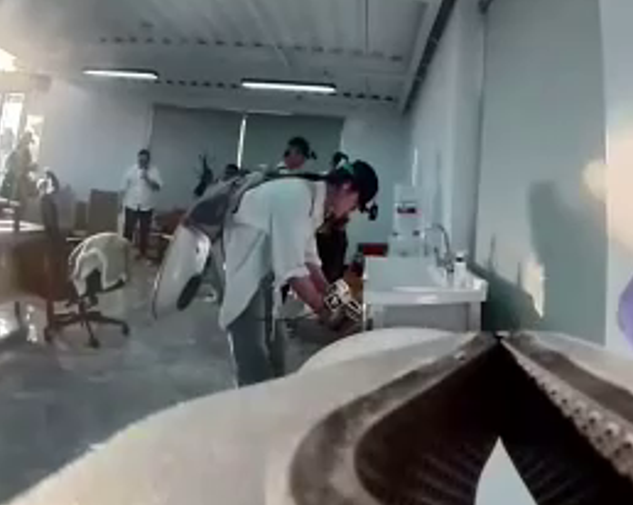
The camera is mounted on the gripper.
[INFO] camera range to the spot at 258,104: 4.6 metres
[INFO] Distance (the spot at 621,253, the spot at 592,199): 0.4 metres
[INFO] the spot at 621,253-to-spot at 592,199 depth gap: 0.3 metres
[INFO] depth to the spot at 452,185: 2.2 metres
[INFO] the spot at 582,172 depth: 0.9 metres
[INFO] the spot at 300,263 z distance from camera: 1.7 metres
